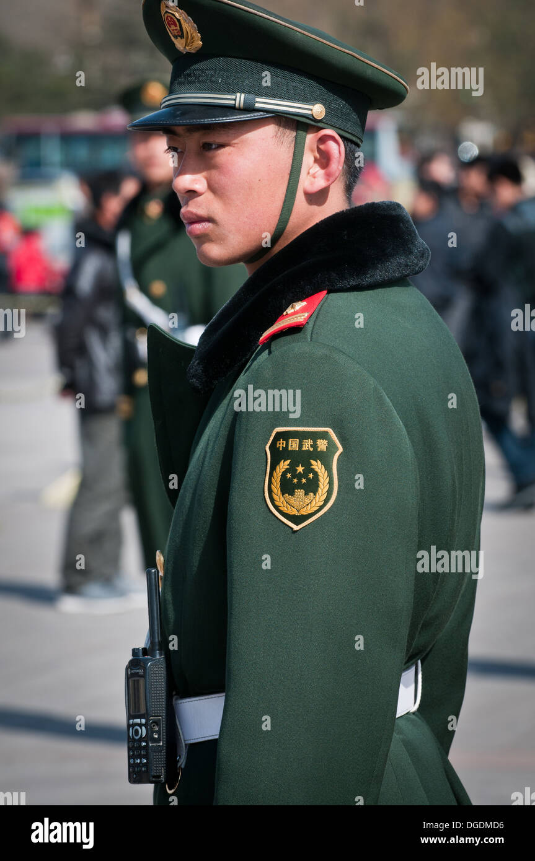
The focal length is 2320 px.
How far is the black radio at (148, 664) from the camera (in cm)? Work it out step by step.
Edge pixels: (147, 570), (155, 784)
Real size ~ 30.7 cm
Size in the image = sqrt((155 - 147)**2 + (784 - 570)**2) = 214 px
Depth = focal length * real size / size in the image = 2320 * 30.7 / 214 = 332.8 cm
